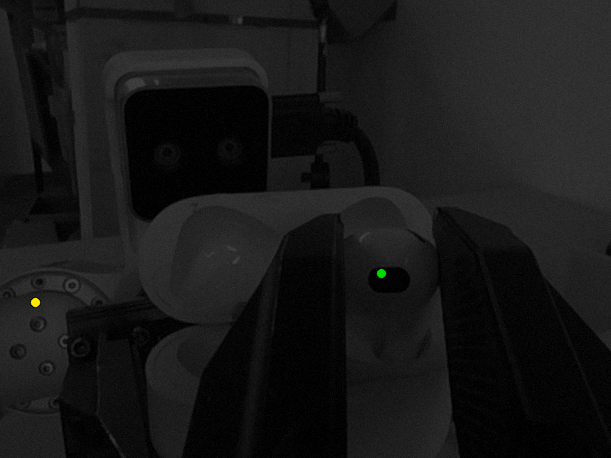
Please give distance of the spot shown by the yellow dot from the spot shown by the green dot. 17.7 centimeters
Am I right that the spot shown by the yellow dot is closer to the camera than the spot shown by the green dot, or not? no
